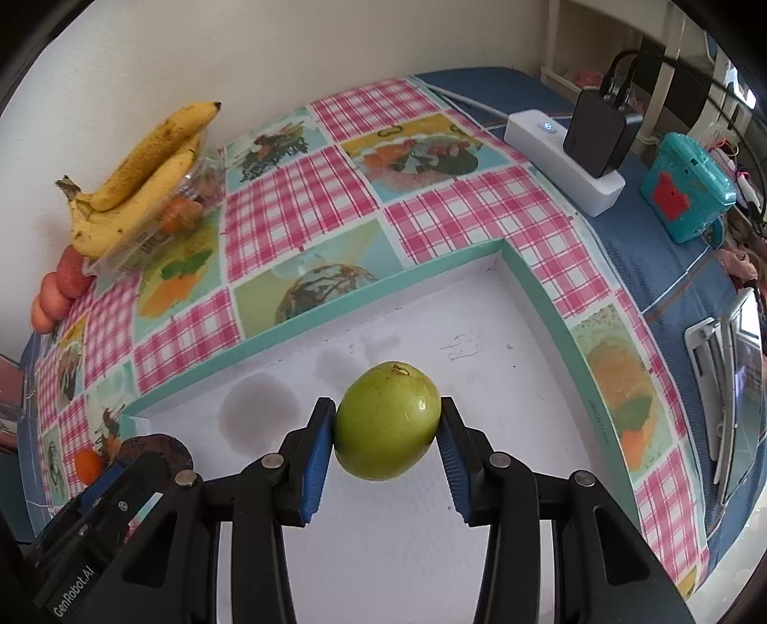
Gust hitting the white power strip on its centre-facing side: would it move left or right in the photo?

Right

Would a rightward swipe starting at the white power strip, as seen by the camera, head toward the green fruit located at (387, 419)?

No

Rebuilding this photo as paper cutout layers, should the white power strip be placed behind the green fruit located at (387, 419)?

Yes

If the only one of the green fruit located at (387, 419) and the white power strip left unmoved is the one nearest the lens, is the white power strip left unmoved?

No

